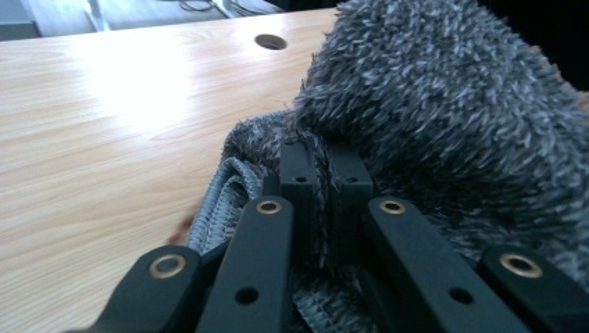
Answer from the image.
Q: How far does the camera sit from the grey garment at 443,110, in centimetres?
A: Roughly 9.4 centimeters from the viewpoint.
